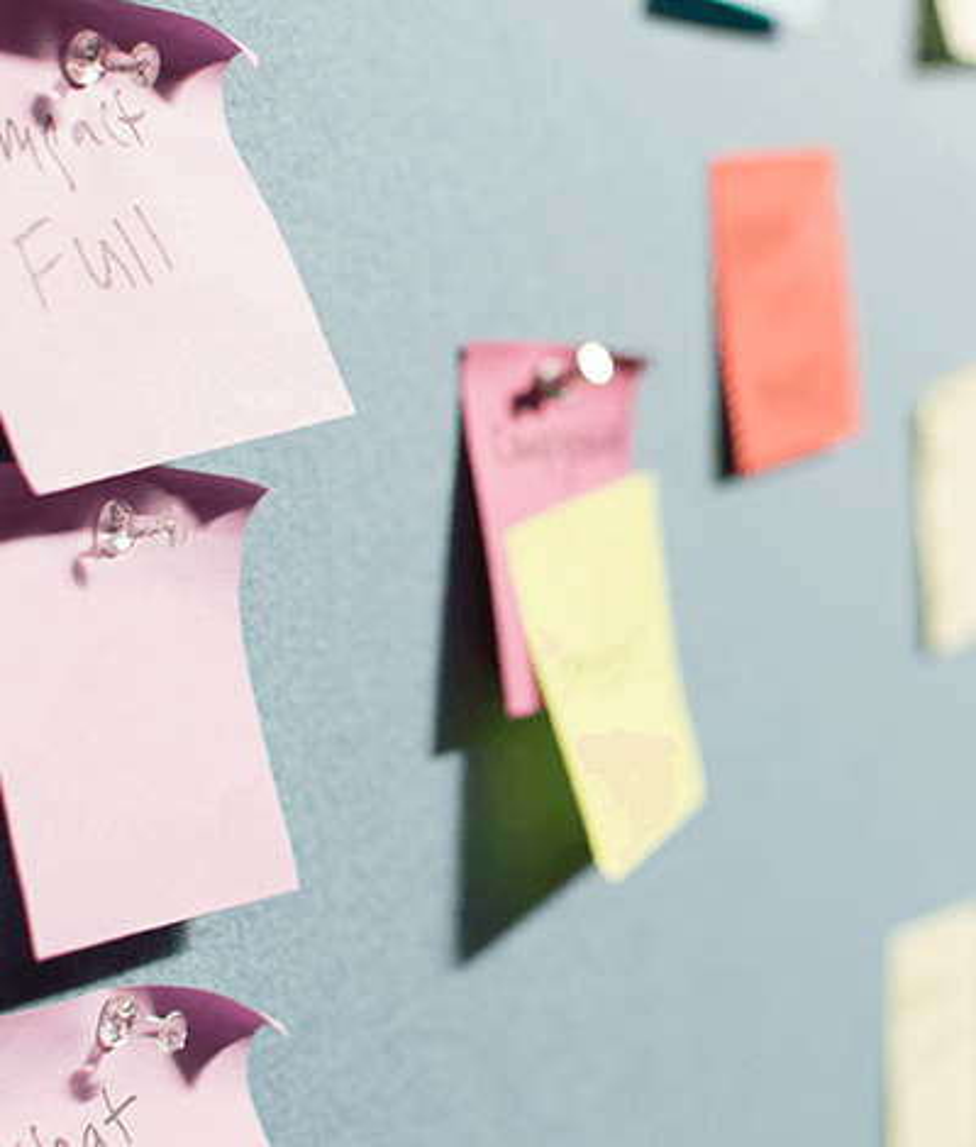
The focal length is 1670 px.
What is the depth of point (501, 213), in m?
0.34
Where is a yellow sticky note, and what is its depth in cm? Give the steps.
Location: (608, 665)
Edge pixels: (584, 499), (642, 855)
Size in pixels = √((642 - 584)² + (855 - 499)²) = 361 px
Actual size ≈ 7.6 cm
Distance = focal length · actual size / size in pixels = 1670 · 7.6 / 361 = 35.2 cm
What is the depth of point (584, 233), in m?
0.35
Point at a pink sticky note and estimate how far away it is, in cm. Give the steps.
Location: (535, 464)
Edge pixels: (506, 708), (550, 347)
Size in pixels = √((550 - 506)² + (708 - 347)²) = 364 px
Actual size ≈ 7.3 cm
Distance = focal length · actual size / size in pixels = 1670 · 7.3 / 364 = 33.5 cm
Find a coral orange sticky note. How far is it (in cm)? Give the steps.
Location: (784, 308)
Edge pixels: (774, 154), (791, 460)
Size in pixels = √((791 - 774)² + (460 - 154)²) = 306 px
Actual size ≈ 7.2 cm
Distance = focal length · actual size / size in pixels = 1670 · 7.2 / 306 = 39.3 cm
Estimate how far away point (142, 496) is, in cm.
27.7
